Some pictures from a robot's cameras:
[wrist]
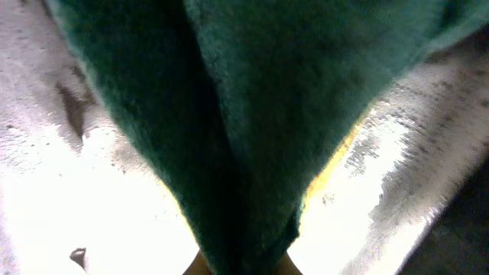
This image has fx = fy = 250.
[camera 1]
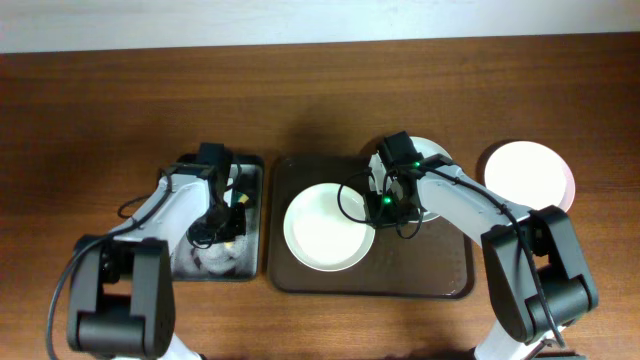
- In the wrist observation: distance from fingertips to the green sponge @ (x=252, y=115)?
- about 46 mm
